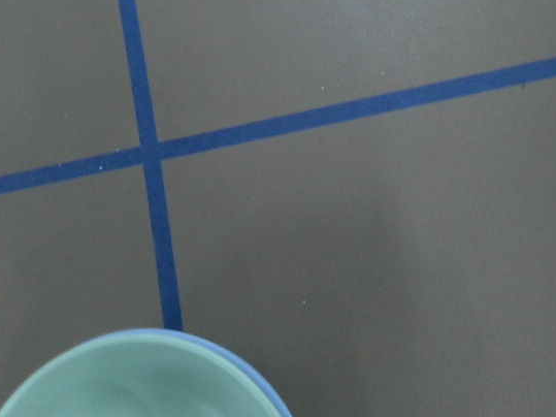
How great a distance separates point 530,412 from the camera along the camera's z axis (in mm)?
226

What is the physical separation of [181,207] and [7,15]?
0.516 feet

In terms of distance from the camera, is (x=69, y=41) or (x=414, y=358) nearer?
(x=414, y=358)

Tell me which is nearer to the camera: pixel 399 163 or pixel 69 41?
pixel 399 163

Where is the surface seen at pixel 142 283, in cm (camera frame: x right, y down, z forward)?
(-7.1, 3.9, 25.0)

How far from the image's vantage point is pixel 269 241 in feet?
0.806

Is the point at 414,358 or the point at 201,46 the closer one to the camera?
the point at 414,358

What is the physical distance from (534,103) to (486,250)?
7.9cm

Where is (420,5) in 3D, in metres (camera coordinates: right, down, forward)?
(0.076, -0.109, 0.252)

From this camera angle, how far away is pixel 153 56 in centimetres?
26.3

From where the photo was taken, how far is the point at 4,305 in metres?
0.255

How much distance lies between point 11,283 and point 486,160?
0.257 metres

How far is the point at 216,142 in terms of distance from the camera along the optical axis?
0.254 metres

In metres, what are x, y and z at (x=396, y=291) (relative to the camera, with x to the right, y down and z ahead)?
(0.058, 0.041, 0.237)

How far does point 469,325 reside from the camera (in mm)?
232

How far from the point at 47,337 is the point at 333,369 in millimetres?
150

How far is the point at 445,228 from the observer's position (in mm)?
238

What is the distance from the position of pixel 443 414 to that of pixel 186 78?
214 millimetres

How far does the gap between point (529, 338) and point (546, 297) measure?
0.021 m

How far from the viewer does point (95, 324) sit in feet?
0.820

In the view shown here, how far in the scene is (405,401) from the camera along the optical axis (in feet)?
0.759
